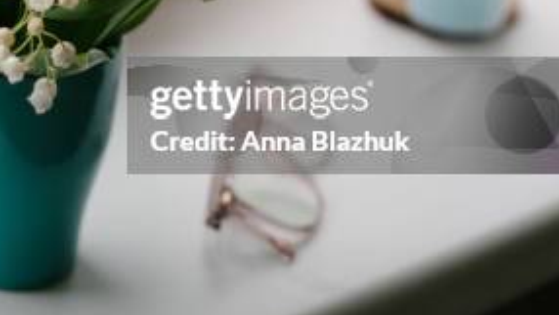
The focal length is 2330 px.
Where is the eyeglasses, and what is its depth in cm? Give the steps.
Position in the image: (264, 214)
Endpoints: (231, 122), (303, 245)
Apparent size = √((303 − 231)² + (245 − 122)²) = 143 px
Actual size ≈ 6.9 cm
Depth = focal length × actual size ÷ apparent size = 2330 × 6.9 ÷ 143 = 112.4 cm
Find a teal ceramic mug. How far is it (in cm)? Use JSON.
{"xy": [2, 161], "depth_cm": 101.9}
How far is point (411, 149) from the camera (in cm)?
119.7
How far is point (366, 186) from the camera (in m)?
1.172
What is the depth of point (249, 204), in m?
1.146
